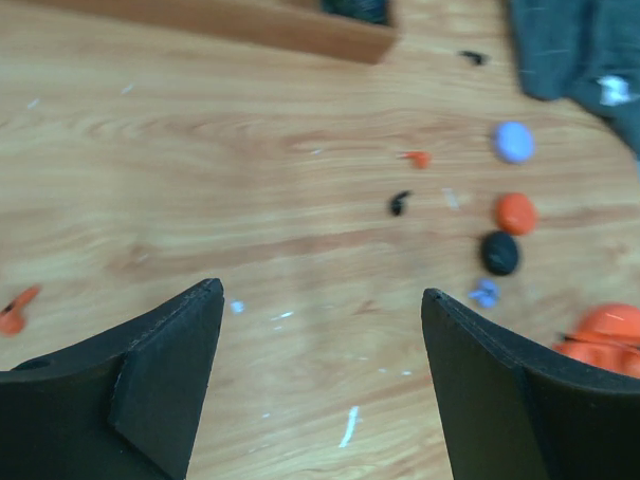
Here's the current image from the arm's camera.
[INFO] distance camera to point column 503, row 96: 51.3 cm.
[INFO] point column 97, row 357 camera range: 8.0 cm.
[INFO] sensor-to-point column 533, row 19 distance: 52.9 cm.
